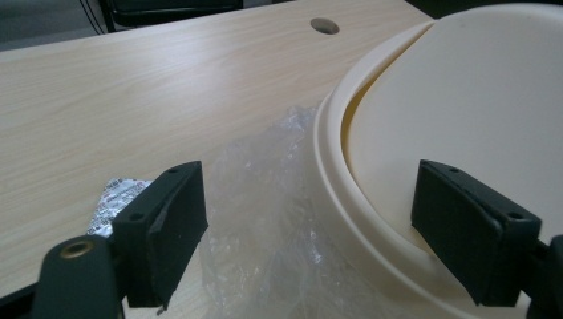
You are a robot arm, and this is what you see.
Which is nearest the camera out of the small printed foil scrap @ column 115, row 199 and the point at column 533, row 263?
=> point at column 533, row 263
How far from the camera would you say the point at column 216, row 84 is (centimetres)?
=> 34.6
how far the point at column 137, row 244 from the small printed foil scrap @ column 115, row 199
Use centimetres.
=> 20.4
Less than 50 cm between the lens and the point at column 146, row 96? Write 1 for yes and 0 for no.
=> 1
